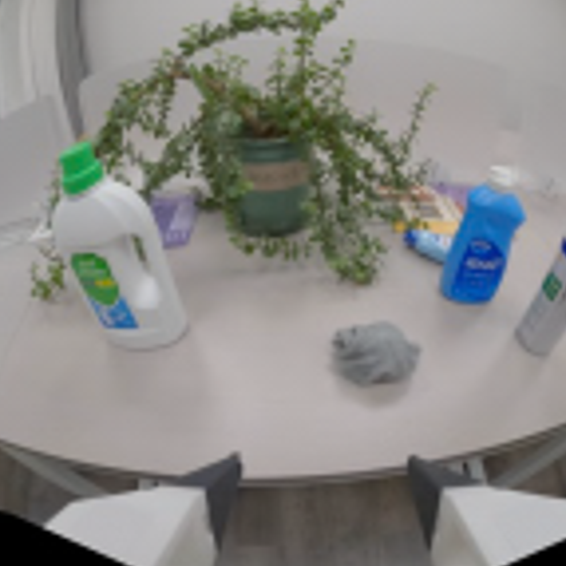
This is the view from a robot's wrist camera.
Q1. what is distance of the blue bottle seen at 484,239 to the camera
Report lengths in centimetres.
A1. 36.5 centimetres.

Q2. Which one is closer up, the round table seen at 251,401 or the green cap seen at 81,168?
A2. The green cap.

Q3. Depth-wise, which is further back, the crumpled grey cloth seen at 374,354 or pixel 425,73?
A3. Pixel 425,73.

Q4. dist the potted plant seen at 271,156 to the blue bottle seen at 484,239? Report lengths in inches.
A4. 11.9 inches.

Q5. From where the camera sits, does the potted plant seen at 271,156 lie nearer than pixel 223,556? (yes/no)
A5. Yes.

